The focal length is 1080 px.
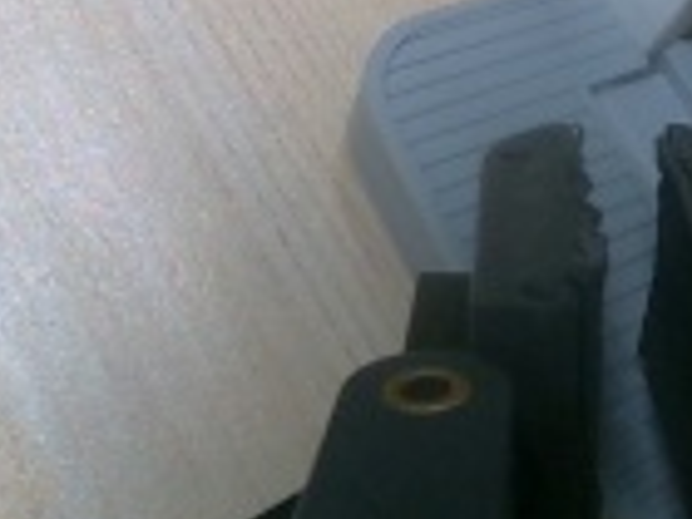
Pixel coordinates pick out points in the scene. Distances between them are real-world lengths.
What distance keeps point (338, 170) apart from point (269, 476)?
0.123ft

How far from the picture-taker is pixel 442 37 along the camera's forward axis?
0.109 meters

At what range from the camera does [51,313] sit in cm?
11.2

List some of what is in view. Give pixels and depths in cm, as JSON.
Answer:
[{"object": "grey ribbed pedal", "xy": [476, 76], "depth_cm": 10.7}]

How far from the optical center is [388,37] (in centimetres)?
11.0

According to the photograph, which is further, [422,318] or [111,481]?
[111,481]

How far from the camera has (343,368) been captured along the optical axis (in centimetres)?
11.8

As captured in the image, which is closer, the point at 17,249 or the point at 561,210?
the point at 561,210

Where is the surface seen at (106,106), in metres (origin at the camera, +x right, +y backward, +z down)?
(-0.026, -0.124, -0.017)

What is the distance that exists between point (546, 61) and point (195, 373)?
0.158 feet

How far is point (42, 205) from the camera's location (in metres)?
0.116

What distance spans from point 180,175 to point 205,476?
0.110 ft

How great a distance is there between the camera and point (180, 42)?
13.1 centimetres

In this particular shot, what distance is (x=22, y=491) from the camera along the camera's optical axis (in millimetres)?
104

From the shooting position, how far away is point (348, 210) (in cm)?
12.8

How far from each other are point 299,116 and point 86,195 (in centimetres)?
2.7

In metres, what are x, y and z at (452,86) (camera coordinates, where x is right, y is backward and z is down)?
(0.011, -0.105, -0.017)
